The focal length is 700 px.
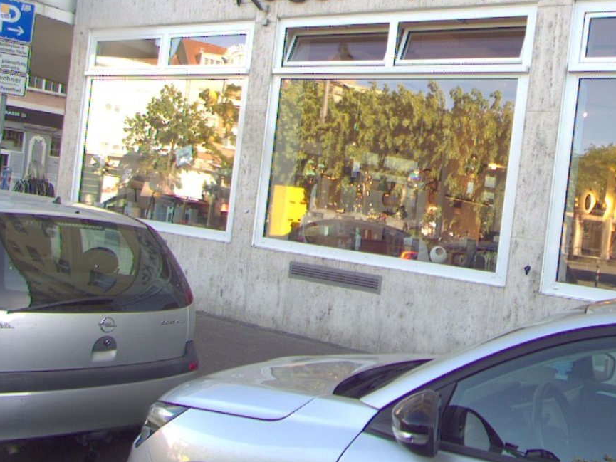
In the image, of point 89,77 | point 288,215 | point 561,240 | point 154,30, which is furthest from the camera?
point 89,77

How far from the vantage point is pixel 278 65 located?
8.44 metres

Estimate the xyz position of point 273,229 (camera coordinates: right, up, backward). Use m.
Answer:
(-0.39, 0.02, -8.66)

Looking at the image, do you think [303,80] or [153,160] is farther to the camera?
[153,160]

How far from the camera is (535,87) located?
6.29 metres

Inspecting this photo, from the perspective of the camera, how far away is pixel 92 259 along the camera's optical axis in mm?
3979

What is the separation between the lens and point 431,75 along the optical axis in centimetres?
706

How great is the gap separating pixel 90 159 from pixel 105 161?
499 mm

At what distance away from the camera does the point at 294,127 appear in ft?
28.7

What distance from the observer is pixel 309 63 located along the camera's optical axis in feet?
26.6

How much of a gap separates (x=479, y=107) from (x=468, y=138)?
804 millimetres

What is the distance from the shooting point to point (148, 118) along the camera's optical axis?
11654 millimetres

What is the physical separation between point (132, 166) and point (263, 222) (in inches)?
151

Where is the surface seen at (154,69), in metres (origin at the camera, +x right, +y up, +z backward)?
(-2.34, 2.45, -11.64)

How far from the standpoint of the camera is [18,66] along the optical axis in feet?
27.0

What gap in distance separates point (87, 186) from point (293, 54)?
4141 millimetres

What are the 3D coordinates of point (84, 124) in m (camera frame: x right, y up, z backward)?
(-3.13, 1.48, -10.75)

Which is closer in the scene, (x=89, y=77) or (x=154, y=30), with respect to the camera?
(x=154, y=30)

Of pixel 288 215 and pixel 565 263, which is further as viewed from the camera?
pixel 288 215

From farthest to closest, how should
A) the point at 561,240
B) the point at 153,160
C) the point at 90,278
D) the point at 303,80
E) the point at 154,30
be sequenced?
the point at 153,160
the point at 154,30
the point at 303,80
the point at 561,240
the point at 90,278

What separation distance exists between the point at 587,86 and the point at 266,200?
12.6 ft

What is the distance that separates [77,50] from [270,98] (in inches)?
152

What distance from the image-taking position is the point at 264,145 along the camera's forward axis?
848 centimetres
